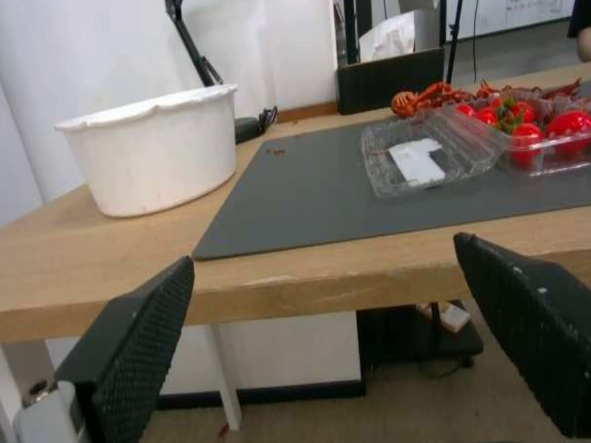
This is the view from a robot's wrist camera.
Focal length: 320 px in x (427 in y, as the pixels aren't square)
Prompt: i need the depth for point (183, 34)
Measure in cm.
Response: 73.1 cm

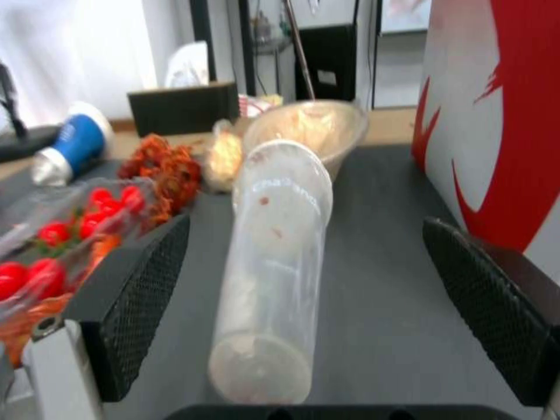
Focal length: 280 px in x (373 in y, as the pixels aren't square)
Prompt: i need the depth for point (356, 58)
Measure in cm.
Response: 247.2 cm

